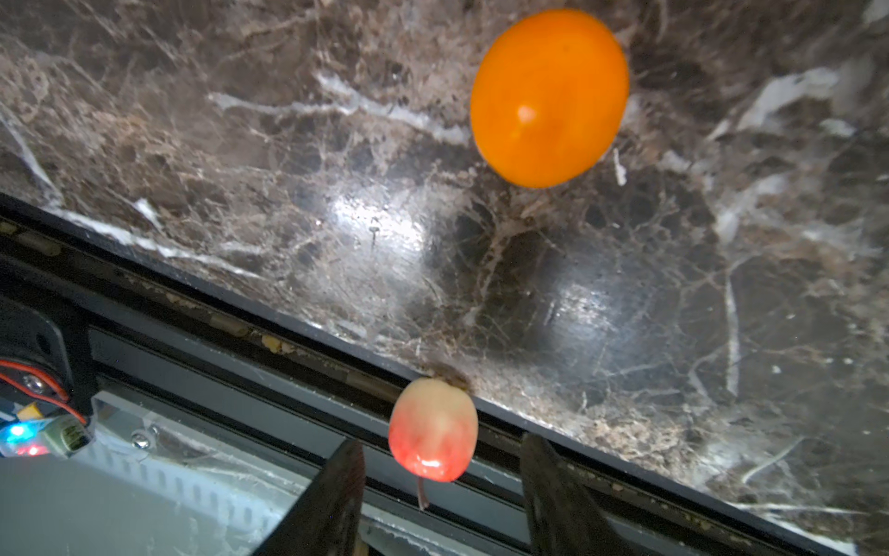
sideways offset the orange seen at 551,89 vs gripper right: 19 mm
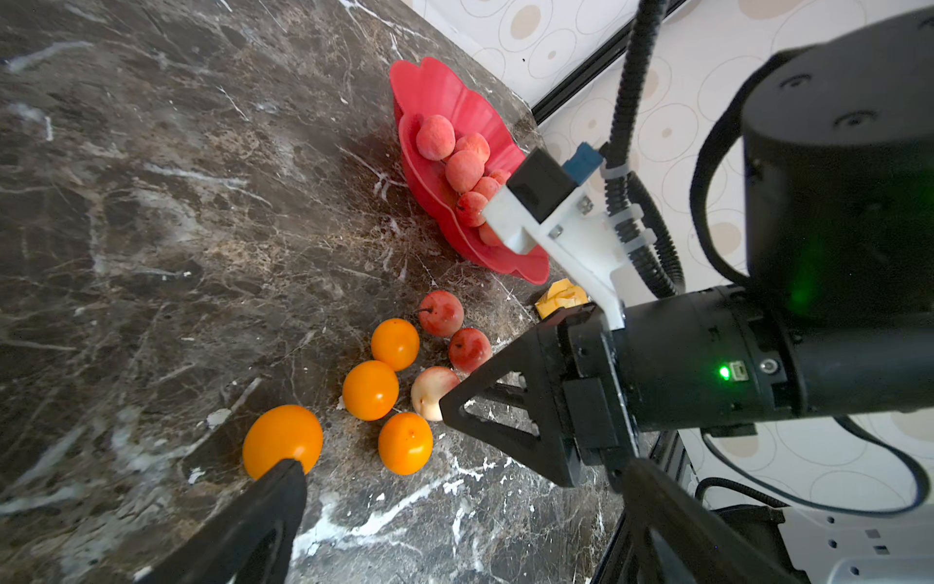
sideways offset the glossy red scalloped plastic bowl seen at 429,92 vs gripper left: 36 mm
